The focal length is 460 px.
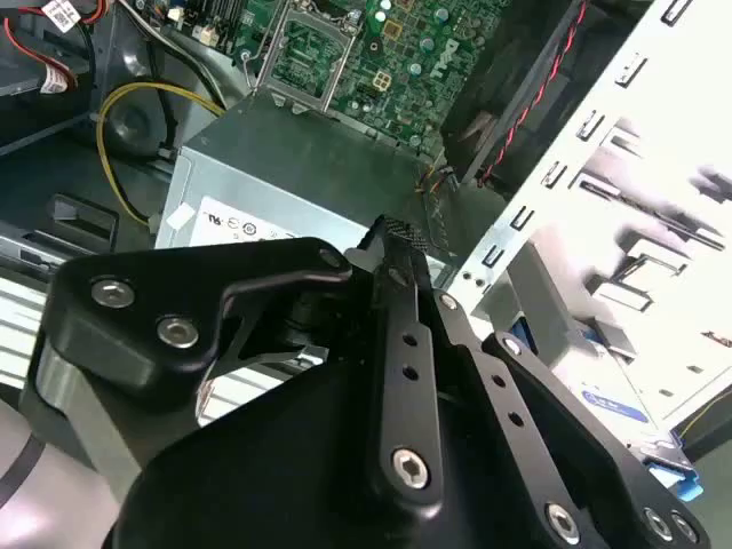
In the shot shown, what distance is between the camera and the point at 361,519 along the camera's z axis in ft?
0.20

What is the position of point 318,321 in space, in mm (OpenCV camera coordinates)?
(-11, 12, 110)

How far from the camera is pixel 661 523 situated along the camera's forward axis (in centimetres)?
7.7

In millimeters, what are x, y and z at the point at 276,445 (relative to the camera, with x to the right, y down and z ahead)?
(-13, 25, 66)

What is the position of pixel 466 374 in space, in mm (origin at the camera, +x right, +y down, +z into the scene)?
(22, 22, 97)

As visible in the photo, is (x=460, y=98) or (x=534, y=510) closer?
(x=534, y=510)

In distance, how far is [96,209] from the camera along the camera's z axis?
0.735 ft

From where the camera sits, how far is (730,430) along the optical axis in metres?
1.69

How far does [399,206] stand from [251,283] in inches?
6.81

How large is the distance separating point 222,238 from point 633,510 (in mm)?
196

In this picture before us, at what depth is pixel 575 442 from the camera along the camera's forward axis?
0.313 feet

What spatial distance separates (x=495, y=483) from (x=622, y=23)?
0.17 meters

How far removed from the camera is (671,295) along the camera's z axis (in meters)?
0.42

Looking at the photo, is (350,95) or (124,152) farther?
(124,152)

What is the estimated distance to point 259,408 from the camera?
0.07m

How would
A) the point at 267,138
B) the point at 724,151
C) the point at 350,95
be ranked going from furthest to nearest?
the point at 724,151 > the point at 350,95 > the point at 267,138

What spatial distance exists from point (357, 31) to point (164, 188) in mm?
185

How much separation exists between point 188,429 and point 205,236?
167 mm

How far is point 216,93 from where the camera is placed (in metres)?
0.31

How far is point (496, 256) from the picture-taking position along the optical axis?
0.21 m

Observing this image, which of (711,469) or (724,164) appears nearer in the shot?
(724,164)

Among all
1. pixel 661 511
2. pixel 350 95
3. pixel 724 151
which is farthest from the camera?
pixel 724 151

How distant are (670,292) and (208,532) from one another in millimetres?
467
